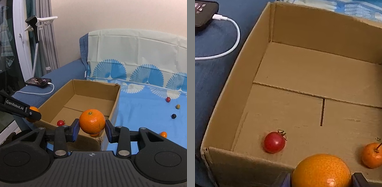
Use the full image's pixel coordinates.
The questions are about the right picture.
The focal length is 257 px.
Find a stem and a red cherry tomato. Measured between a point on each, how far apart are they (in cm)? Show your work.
Stem: at (379, 145), depth ≈ 37.0 cm
Red cherry tomato: at (274, 142), depth ≈ 36.1 cm
Difference in the image plane ≈ 15.3 cm
Depth difference = 37.0 − 36.1 = 0.9 cm
Straight-line distance = √(difference in the image plane² + depth difference²) = √(15.3² + 0.9²) = 15.3 cm
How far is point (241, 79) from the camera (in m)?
0.370
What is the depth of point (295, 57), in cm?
51.1
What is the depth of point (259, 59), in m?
0.468
